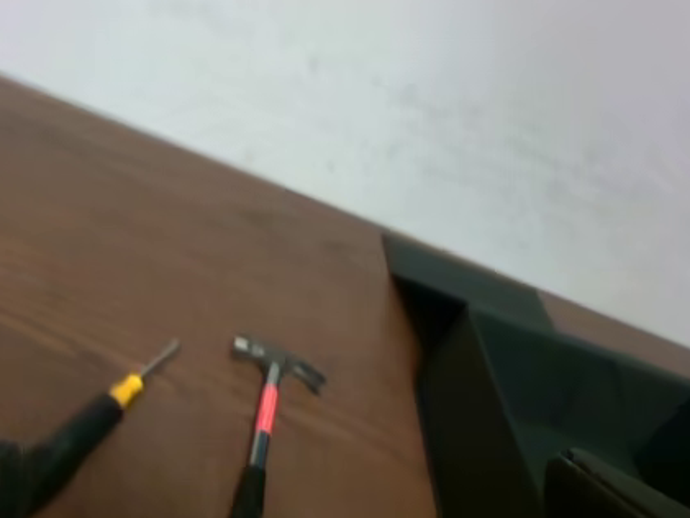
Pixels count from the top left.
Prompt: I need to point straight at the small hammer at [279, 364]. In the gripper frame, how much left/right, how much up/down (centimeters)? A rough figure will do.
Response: Left by 1 centimeter, down by 13 centimeters.

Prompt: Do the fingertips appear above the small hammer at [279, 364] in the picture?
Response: No.

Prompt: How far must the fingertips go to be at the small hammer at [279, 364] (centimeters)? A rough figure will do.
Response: Roughly 26 centimeters.

